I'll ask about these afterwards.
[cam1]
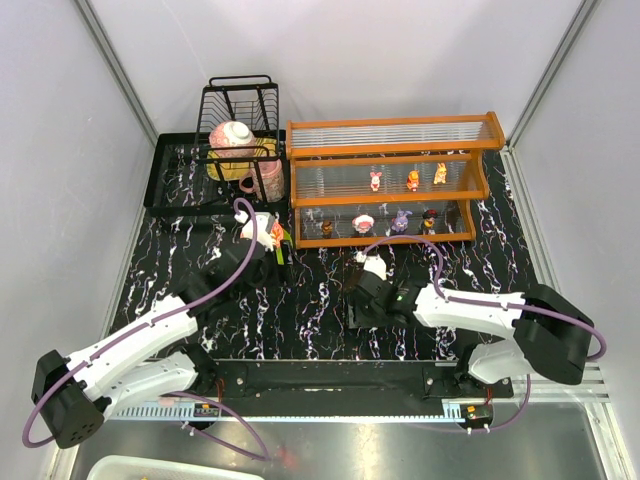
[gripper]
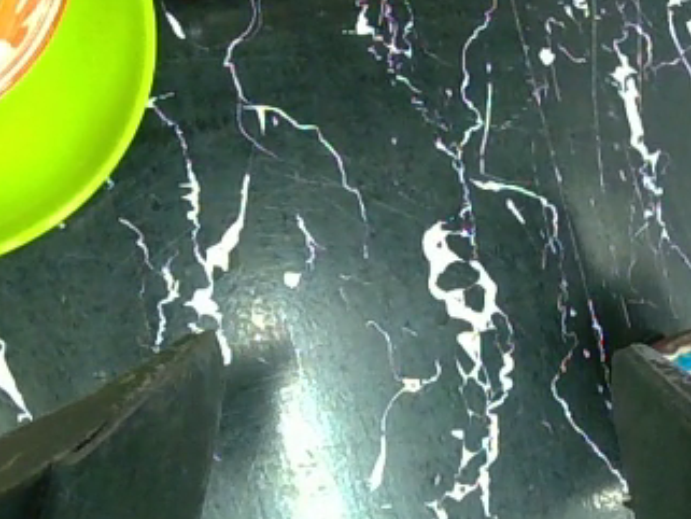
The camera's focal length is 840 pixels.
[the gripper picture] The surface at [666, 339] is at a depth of 32 cm.
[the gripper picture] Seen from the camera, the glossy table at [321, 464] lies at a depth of 29 cm.
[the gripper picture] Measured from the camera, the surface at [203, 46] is 29 cm away.
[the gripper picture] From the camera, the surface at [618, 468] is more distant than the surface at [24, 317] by 5 cm.
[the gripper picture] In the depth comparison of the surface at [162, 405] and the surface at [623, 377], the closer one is the surface at [162, 405].
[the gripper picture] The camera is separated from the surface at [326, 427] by 29 cm.
